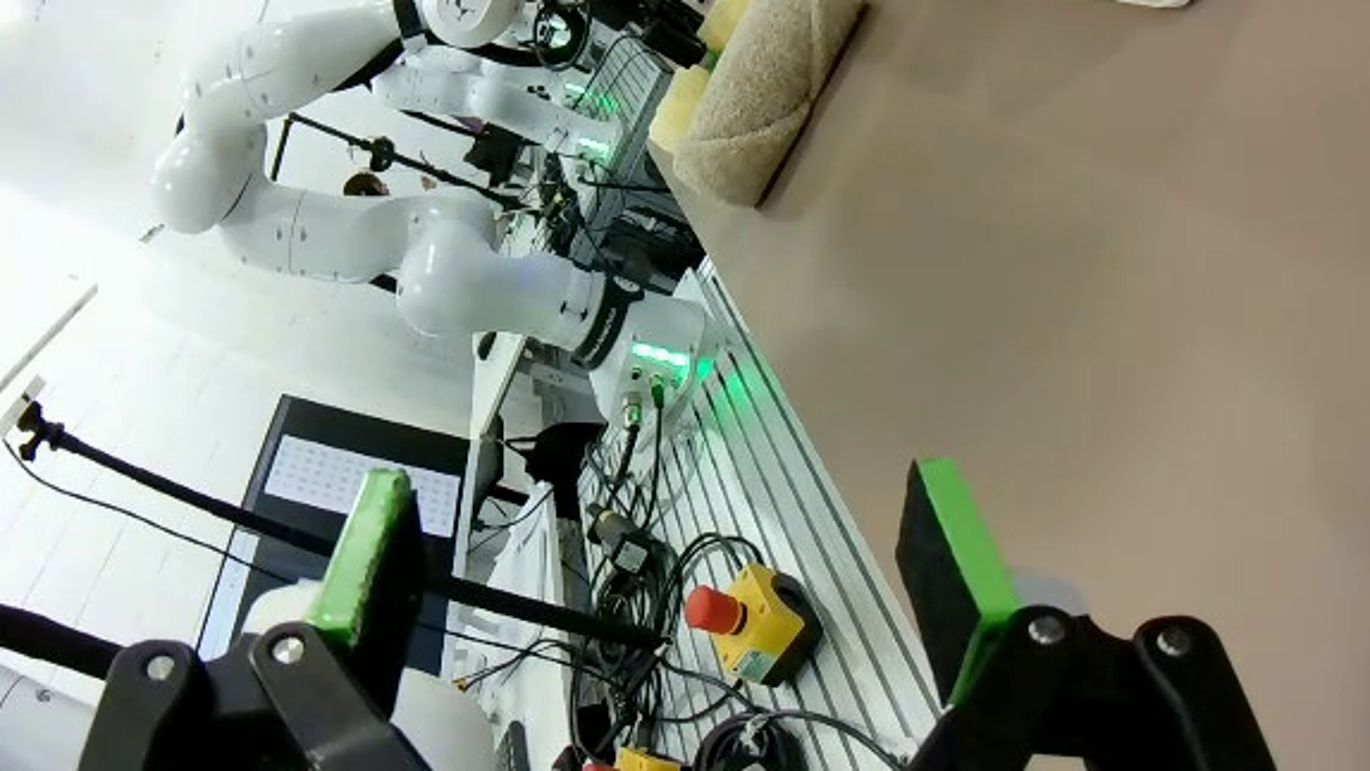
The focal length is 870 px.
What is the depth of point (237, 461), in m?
3.050
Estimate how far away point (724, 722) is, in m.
0.707
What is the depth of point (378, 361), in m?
4.188
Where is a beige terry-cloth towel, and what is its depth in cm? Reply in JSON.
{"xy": [791, 36], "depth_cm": 69.6}
